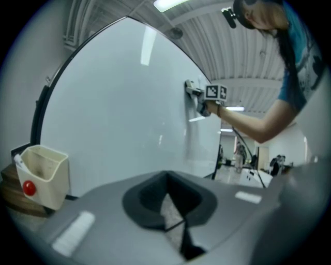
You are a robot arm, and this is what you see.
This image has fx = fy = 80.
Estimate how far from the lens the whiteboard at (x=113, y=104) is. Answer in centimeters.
20.4 cm
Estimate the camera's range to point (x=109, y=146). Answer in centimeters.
20.1 cm
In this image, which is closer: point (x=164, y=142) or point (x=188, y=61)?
point (x=164, y=142)
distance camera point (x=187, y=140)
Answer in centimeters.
41.0 cm
